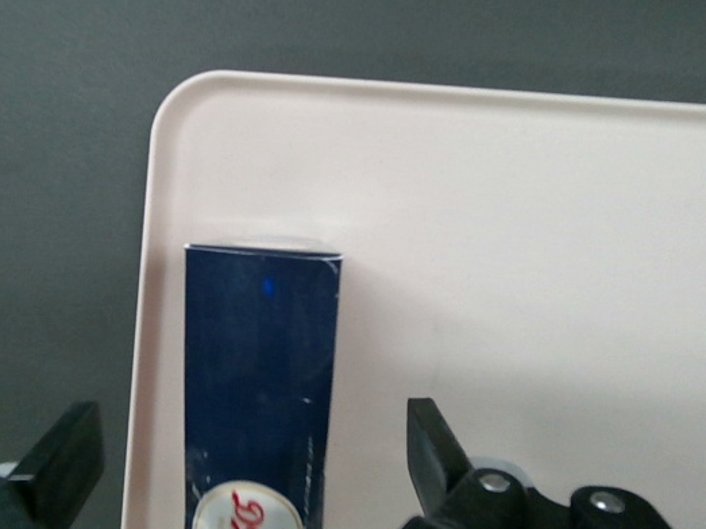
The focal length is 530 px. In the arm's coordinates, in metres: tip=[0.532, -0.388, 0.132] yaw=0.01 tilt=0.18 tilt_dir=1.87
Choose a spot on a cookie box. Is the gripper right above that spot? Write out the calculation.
Cookie box: pixel (259, 386)
Where the gripper would land: (261, 369)
Offset right in the picture: about -0.001 m
Offset up in the picture: about -0.006 m
Picture right, in the arm's axes = (cos(yaw), sin(yaw)) = (cos(0.01), sin(0.01)) = (1.000, 0.010)
Picture up, in the arm's axes = (-sin(yaw), cos(yaw)) = (-0.010, 1.000)
Move = offset right * picture right + offset up * picture up = -0.001 * (1.000, 0.010) + (-0.006) * (-0.010, 1.000) = (-0.001, -0.006) m
Goal = tip + move = (0.532, -0.388) + (-0.001, -0.006) = (0.531, -0.394) m
Length of the move = sqrt((-0.001)^2 + (-0.006)^2) = 0.006 m
Lined up (within 0.02 m)? 0.006 < 0.02, so yes
